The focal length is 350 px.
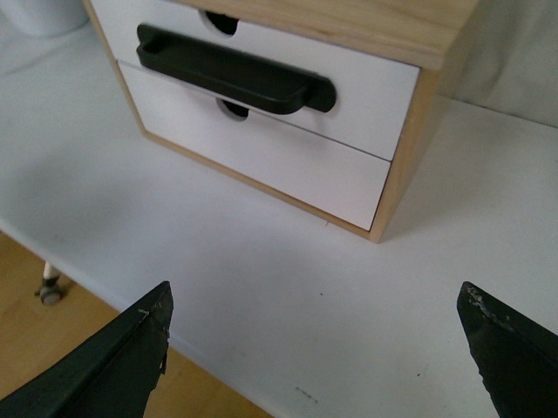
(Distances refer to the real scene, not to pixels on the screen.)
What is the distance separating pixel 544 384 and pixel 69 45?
829 mm

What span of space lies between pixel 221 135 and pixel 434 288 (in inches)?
10.58

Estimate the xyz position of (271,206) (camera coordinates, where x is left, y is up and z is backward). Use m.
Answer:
(0.009, 0.007, -0.400)

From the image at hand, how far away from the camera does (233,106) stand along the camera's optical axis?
34.1 centimetres

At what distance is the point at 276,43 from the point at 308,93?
0.140 ft

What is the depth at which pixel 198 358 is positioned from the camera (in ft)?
0.986

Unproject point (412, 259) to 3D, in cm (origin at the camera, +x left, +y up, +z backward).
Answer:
(-13.6, -4.8, -35.3)

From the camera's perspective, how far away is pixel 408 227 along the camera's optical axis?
37.6 cm

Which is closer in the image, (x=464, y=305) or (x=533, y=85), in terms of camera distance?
(x=464, y=305)

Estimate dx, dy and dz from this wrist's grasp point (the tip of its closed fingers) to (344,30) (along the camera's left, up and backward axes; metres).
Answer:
(-0.034, 0.139, -0.119)

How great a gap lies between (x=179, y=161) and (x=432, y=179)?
1.048 ft

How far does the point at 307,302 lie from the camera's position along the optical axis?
1.078 feet

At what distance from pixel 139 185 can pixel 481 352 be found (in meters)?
0.416

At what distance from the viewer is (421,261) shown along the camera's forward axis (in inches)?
13.82

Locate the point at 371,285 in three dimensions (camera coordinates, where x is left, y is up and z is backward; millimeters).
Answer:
(-90, -70, -338)

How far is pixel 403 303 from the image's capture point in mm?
325

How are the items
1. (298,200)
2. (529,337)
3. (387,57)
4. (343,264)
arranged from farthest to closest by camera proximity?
(298,200) → (343,264) → (387,57) → (529,337)

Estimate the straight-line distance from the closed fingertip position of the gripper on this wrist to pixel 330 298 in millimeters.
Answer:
241

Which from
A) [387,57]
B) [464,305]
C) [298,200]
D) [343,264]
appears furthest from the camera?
[298,200]

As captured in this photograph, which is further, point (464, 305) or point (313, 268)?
point (313, 268)

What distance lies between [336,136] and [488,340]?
8.57 inches

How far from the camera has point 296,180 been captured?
362 mm

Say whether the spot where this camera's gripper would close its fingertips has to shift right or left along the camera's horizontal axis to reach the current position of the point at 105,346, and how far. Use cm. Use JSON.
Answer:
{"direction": "left", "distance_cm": 4.4}

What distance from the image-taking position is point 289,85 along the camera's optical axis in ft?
0.841

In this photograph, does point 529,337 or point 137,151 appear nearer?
point 529,337

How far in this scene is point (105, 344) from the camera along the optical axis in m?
0.072

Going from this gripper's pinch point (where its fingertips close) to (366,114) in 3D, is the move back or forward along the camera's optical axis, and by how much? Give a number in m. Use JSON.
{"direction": "forward", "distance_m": 0.151}
